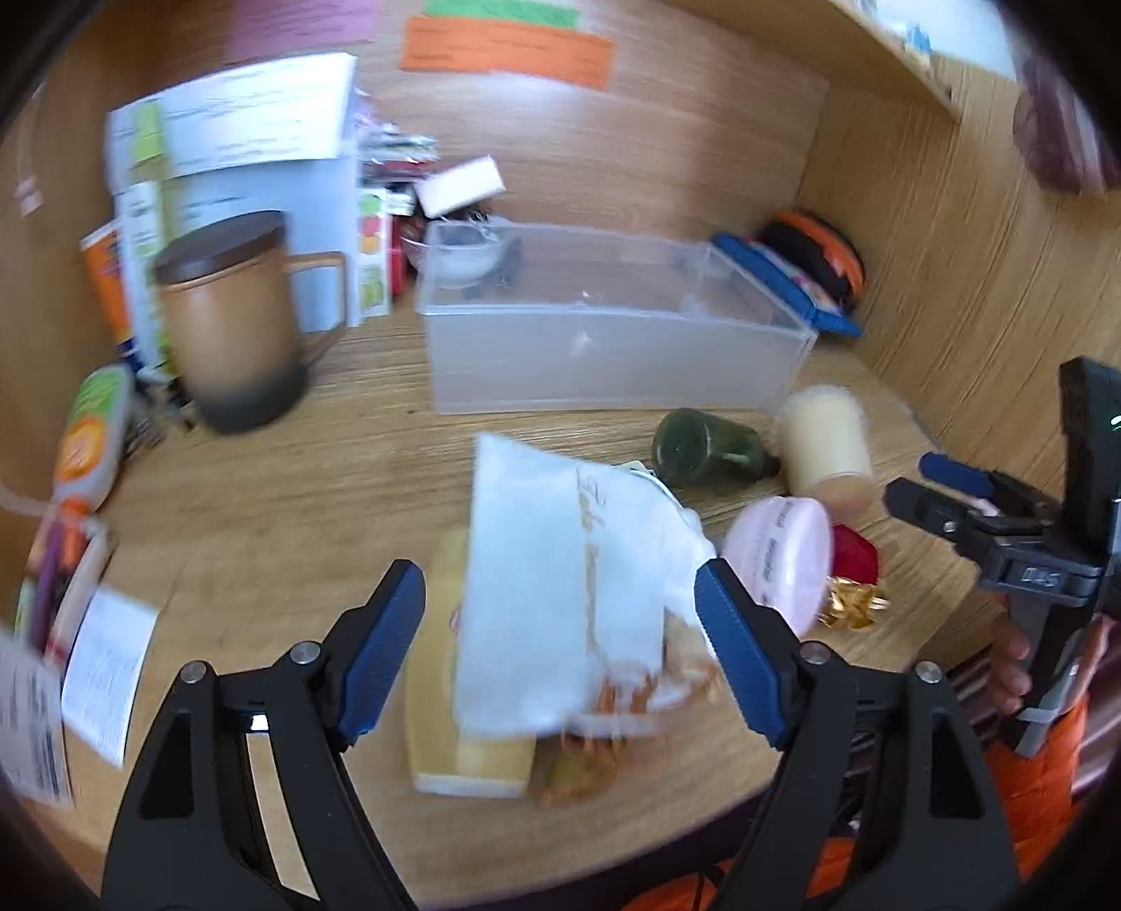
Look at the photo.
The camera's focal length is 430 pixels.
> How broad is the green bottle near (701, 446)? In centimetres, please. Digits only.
3.8
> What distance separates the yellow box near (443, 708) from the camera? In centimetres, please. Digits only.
12.5
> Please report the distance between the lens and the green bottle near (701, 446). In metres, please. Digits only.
0.218
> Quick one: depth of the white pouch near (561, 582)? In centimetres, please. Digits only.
13.4
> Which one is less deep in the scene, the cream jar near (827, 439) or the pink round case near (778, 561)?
pink round case
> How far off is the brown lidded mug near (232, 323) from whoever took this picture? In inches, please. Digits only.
6.4
